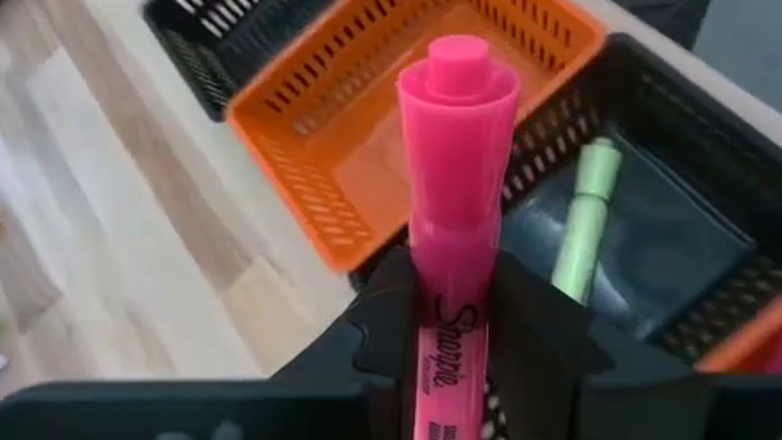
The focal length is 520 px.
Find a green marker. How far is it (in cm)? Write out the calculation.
Location: (581, 222)
Endpoints: (568, 214), (606, 223)
Apparent size = √((606 - 568)² + (223 - 214)²) = 39 px
Real size ≈ 1.7 cm
Depth = focal length · real size / apparent size = 520 · 1.7 / 39 = 22.7 cm
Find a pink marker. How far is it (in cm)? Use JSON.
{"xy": [450, 193], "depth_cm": 8.2}
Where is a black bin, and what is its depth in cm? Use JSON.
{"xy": [687, 235], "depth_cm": 22.9}
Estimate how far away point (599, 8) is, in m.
0.271
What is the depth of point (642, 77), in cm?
21.4
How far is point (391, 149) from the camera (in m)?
0.288
